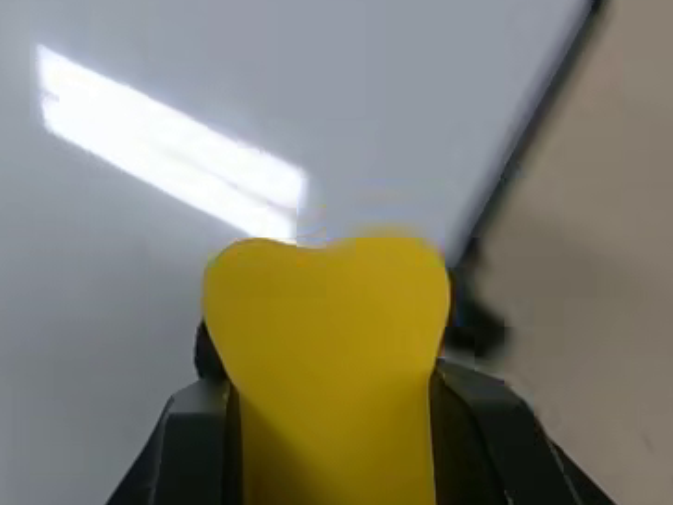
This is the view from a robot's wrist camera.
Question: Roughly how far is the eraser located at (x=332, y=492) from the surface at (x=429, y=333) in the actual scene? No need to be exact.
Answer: Roughly 1 inch.

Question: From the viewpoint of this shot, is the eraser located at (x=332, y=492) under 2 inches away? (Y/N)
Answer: N

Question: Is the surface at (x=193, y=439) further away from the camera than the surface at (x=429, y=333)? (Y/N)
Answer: N

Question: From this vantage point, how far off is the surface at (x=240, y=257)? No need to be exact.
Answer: It's roughly 4 inches from the lens.

